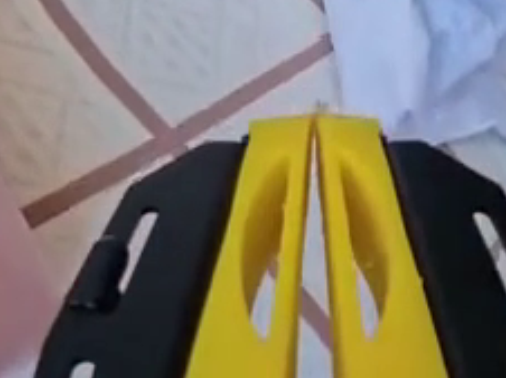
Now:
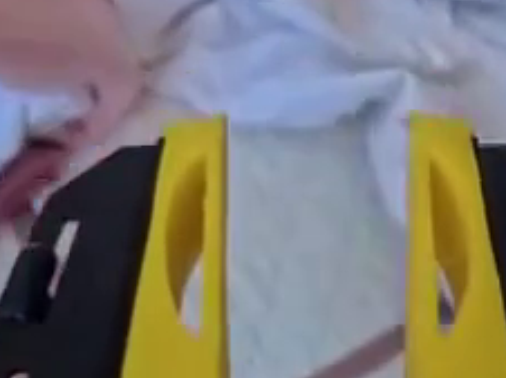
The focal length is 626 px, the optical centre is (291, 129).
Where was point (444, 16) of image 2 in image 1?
hidden
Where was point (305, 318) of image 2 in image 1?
out of view
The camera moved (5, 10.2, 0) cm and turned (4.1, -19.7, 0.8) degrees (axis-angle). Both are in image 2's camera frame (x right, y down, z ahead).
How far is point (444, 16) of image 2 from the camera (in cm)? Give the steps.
In image 1: hidden, so can't triangulate
Depth ≈ 34.7 cm
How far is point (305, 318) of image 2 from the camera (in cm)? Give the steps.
In image 1: out of view, so can't triangulate
Depth ≈ 24.6 cm
